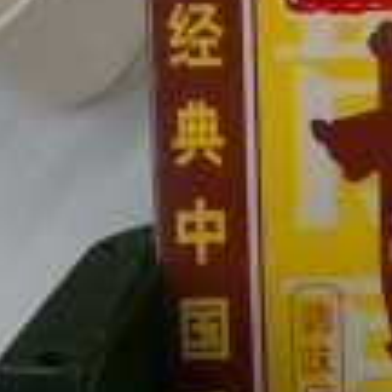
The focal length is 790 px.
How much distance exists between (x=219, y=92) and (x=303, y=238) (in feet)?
0.056

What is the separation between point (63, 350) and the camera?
0.069 m

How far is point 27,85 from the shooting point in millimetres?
233

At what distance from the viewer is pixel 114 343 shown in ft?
0.234

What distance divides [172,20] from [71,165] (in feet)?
0.555

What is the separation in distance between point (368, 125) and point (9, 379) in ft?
0.135

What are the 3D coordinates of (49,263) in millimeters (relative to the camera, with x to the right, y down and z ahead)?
(-41, 20, 238)

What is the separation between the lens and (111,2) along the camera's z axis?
0.222 metres

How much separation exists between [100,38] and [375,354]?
0.165m

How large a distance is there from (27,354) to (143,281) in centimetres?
1.7

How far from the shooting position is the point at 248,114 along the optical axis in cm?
8.1

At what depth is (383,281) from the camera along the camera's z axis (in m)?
0.079

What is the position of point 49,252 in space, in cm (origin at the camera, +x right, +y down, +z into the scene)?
(-4.2, 1.7, 23.9)

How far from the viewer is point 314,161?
0.261ft

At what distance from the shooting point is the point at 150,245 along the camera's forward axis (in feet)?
0.290

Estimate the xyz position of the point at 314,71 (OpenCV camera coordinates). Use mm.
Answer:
(12, -13, 80)

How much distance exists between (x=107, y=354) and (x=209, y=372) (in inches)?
0.64

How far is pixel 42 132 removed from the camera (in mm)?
259
